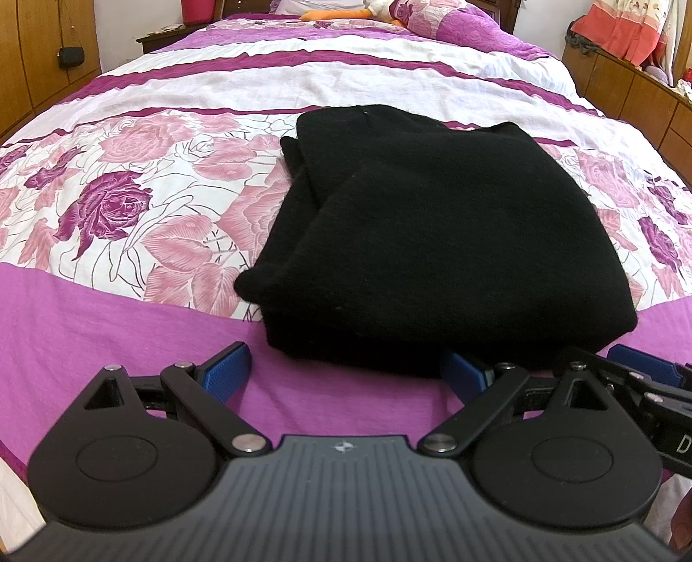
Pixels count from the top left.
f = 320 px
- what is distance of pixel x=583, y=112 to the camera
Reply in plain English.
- The range from the camera to pixel x=583, y=112 is 49.9 centimetres.
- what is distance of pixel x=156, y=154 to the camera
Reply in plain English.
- The range from the camera to pixel x=156, y=154 is 25.2 centimetres.
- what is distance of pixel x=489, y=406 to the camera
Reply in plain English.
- The range from the camera to pixel x=489, y=406 is 7.2 centimetres.
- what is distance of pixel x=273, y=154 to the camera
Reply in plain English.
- The range from the camera to pixel x=273, y=154 is 26.5 centimetres.
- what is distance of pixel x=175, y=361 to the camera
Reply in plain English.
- The range from the camera to pixel x=175, y=361 is 13.3 centimetres.
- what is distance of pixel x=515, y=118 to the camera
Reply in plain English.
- The range from the camera to pixel x=515, y=118 is 37.8 centimetres.
